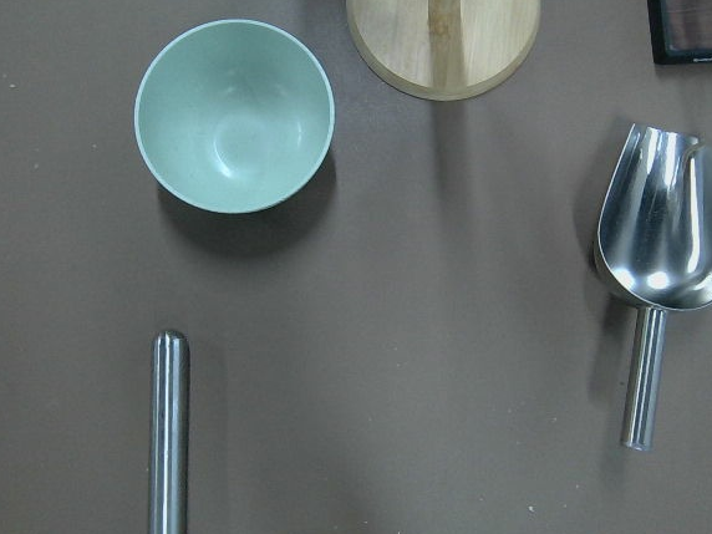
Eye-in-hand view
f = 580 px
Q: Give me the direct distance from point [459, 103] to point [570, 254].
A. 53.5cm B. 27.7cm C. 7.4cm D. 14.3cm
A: D.
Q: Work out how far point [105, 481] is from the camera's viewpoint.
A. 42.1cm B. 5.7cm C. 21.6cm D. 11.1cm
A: A.
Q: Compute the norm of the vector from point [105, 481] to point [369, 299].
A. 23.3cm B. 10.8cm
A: A.
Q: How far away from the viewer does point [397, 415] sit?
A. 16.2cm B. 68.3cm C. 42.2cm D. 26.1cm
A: C.
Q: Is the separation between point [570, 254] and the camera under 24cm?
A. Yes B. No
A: B.
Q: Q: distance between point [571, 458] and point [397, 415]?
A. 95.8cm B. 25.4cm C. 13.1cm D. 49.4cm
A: C.
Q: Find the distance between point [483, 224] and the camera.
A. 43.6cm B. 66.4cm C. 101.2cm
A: A.
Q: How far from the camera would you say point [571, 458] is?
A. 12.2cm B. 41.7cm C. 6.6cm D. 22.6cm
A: B.
